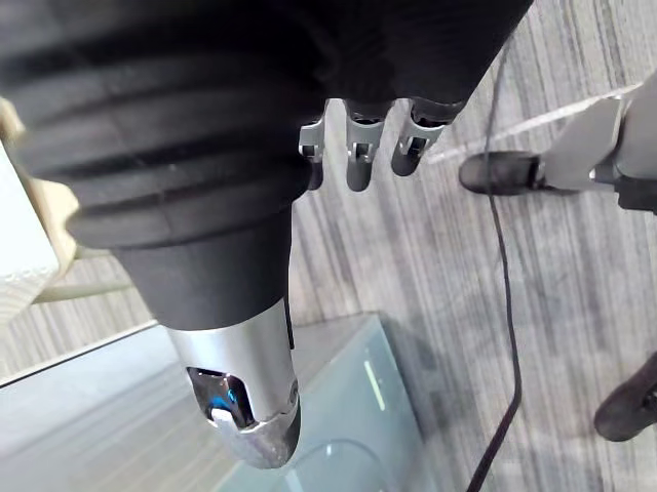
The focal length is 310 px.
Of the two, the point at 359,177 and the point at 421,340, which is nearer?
the point at 359,177

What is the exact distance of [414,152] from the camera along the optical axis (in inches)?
6.12

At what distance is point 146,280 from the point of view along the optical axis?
57 mm

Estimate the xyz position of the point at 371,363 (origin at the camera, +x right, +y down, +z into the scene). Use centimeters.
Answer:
(8.7, 18.8, 54.8)

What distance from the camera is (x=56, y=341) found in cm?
136.3

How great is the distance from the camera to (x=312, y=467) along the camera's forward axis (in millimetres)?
355

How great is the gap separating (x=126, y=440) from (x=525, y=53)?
2.554 feet

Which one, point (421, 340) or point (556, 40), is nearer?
point (556, 40)

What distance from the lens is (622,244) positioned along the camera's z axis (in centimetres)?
47.0

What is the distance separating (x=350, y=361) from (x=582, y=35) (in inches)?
23.11

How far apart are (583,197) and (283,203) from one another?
59.2cm

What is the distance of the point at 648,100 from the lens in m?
0.194

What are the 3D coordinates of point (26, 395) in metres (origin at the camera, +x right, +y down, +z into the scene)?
(-0.525, 0.245, 0.538)

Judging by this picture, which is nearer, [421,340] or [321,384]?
[321,384]

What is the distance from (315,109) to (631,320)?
661 mm

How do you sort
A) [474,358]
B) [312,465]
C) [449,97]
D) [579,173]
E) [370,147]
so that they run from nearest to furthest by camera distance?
[449,97]
[370,147]
[579,173]
[312,465]
[474,358]

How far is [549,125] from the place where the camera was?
0.472 metres

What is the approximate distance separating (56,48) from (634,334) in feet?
2.331

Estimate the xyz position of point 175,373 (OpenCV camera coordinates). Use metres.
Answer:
(-0.298, 0.236, 0.627)

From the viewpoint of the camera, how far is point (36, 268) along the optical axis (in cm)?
35.8

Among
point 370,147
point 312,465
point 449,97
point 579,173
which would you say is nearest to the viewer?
point 449,97

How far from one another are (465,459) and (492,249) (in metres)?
0.449

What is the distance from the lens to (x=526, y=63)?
0.467m
